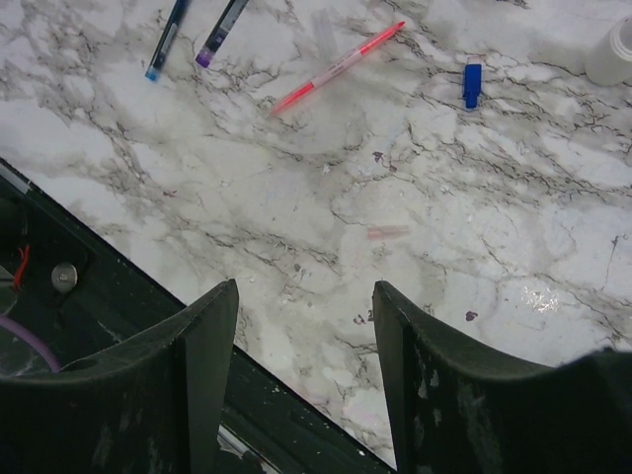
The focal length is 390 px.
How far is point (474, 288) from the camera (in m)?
0.311
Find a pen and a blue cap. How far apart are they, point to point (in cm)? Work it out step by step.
Pen: at (367, 46), depth ~ 33.3 cm
Blue cap: at (472, 74), depth ~ 30.9 cm
Offset across the image ~ 8.8 cm
Depth offset = 33.3 - 30.9 = 2.4 cm
Straight-line distance = sqrt(offset across the image**2 + depth offset**2) = sqrt(8.8**2 + 2.4**2) = 9.1 cm
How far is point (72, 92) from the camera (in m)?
0.399
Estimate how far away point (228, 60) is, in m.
0.365
